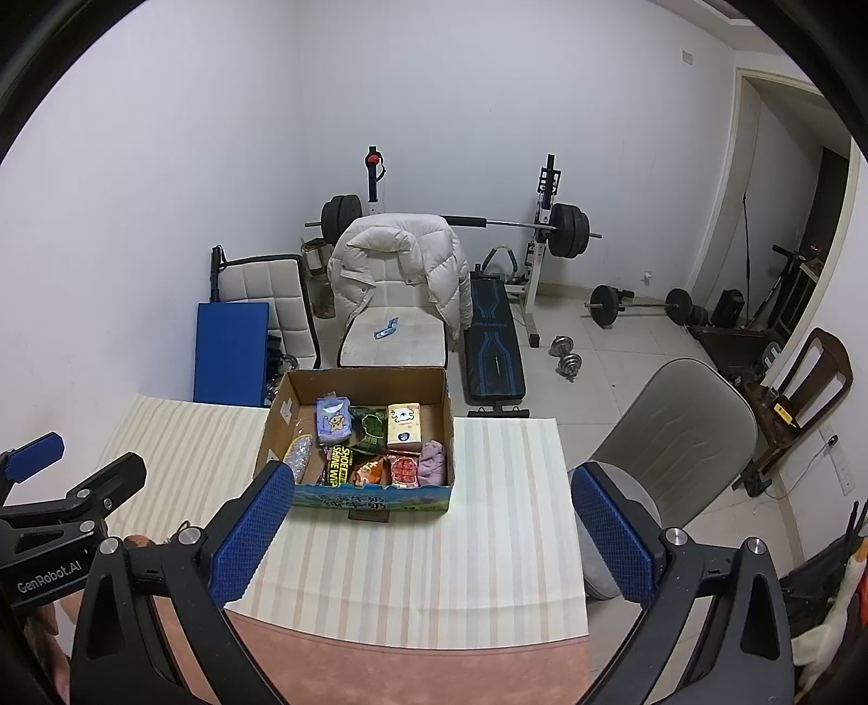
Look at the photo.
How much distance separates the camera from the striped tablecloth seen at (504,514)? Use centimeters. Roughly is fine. 55 centimeters
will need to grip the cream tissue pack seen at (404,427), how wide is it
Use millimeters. 65 millimeters
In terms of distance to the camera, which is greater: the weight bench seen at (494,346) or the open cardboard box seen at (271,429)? the weight bench
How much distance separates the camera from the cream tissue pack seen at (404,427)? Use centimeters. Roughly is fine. 62 centimeters
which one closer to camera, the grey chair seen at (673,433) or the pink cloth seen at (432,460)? the pink cloth
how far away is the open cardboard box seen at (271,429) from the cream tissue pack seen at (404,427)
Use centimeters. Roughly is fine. 26 centimeters
